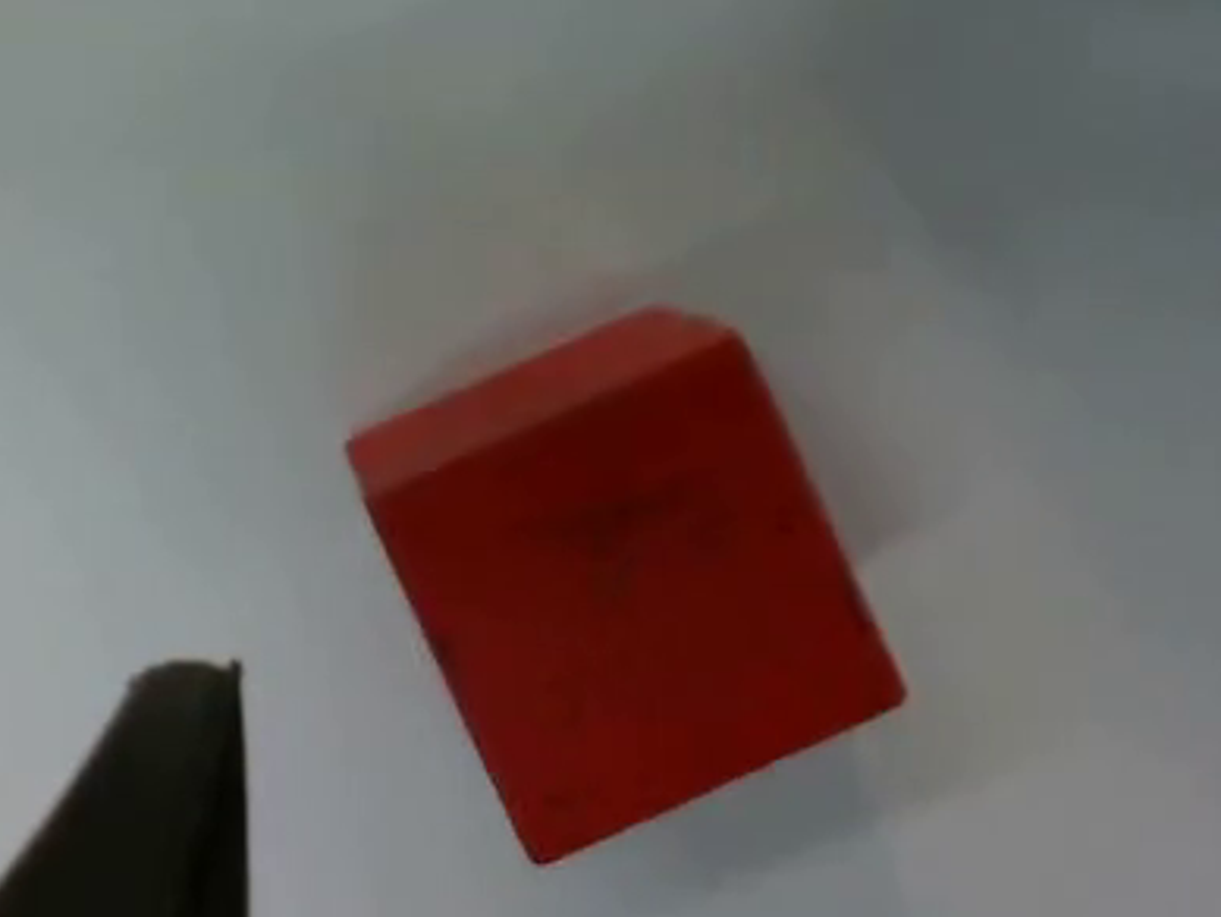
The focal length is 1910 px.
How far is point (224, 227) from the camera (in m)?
0.262
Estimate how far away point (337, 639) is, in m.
0.265
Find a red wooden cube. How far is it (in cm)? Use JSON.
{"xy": [626, 573], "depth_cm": 22.0}
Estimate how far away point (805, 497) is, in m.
0.221
